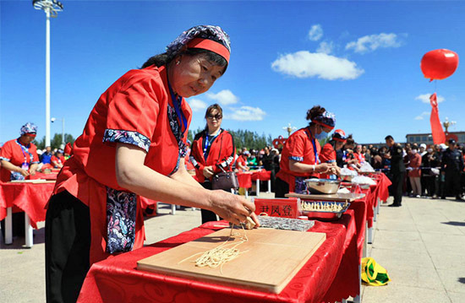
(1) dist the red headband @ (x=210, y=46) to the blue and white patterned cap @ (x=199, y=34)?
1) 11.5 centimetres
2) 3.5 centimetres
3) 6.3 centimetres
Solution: 3
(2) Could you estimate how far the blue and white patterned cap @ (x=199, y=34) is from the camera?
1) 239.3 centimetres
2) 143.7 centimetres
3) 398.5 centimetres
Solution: 2
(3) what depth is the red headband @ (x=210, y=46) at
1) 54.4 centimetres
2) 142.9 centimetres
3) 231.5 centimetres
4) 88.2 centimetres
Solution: 2
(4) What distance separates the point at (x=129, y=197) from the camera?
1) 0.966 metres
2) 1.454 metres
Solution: 2
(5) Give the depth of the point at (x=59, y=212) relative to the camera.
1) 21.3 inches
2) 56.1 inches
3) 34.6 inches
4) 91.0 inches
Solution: 2
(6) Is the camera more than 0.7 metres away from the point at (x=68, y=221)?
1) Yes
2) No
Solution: 1
